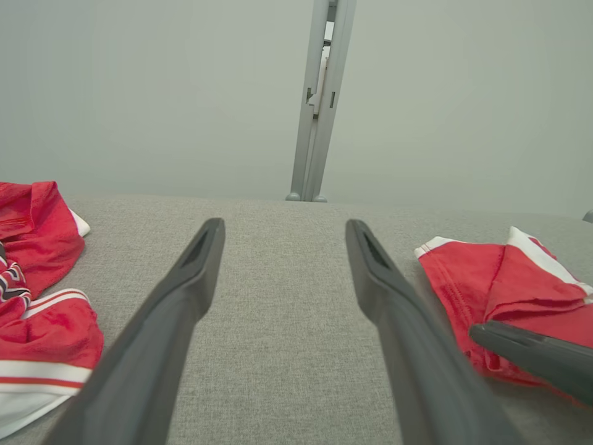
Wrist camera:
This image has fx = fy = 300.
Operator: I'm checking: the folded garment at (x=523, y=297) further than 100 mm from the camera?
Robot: yep
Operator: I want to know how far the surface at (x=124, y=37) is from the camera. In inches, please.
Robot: 22.0 in or so.
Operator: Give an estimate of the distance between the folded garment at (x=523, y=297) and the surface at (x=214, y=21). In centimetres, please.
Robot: That's roughly 66.0 cm.
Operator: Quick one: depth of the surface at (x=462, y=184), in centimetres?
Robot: The camera is 85.5 cm from the surface at (x=462, y=184).
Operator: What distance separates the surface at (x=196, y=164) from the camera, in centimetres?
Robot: Depth: 71.6 cm.
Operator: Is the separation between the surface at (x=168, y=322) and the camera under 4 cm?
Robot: nope
